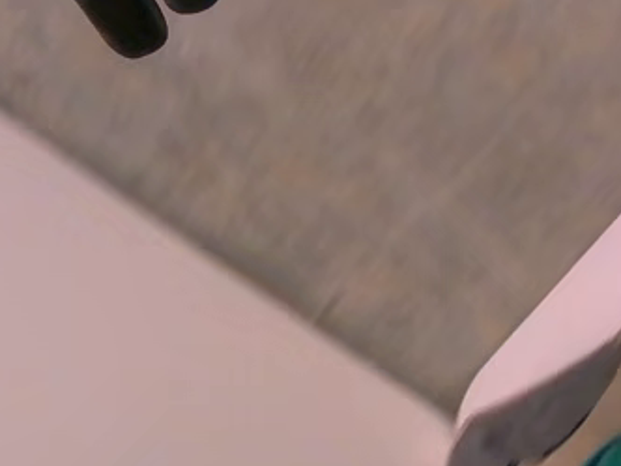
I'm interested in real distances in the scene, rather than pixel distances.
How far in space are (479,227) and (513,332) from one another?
0.100 metres

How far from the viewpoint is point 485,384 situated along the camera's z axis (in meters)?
0.596

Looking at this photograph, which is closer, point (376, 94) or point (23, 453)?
point (23, 453)

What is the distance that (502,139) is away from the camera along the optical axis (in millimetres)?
553

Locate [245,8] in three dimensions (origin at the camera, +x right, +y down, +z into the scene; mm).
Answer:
(-45, -160, 531)

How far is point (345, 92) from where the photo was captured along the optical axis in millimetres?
547

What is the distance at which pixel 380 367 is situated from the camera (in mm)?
621

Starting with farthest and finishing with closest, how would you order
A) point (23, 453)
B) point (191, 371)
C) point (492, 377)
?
1. point (492, 377)
2. point (191, 371)
3. point (23, 453)

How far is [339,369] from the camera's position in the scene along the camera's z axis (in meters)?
0.586

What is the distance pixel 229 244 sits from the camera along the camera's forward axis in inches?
23.31

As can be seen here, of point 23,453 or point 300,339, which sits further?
point 300,339

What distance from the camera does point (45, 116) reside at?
1.852 ft

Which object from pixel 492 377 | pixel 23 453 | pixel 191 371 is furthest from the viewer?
pixel 492 377

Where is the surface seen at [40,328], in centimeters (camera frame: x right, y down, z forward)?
(-15.6, 5.6, 45.2)

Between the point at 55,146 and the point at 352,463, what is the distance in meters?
0.318

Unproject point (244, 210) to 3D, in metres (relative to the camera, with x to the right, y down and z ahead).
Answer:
(-0.050, -0.018, 0.583)

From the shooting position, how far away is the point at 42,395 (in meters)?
0.421

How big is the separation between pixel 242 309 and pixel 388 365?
14.0 cm

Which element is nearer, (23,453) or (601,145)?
(23,453)

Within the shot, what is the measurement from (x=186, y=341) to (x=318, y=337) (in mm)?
126

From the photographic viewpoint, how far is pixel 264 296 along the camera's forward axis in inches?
23.44

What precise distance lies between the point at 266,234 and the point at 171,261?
2.98 inches

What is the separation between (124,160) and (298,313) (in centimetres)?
18.0
